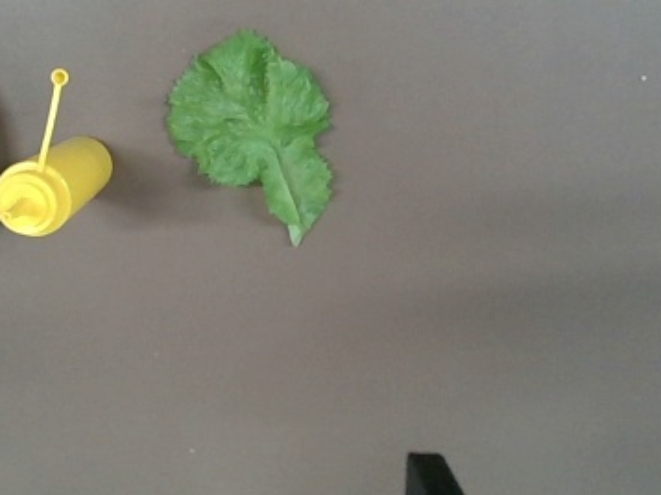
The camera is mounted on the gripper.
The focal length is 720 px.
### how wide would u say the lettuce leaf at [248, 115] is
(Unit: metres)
0.142 metres

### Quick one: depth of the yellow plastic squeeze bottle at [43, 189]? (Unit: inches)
16.8 inches

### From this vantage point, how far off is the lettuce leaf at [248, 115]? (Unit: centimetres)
55.6 centimetres

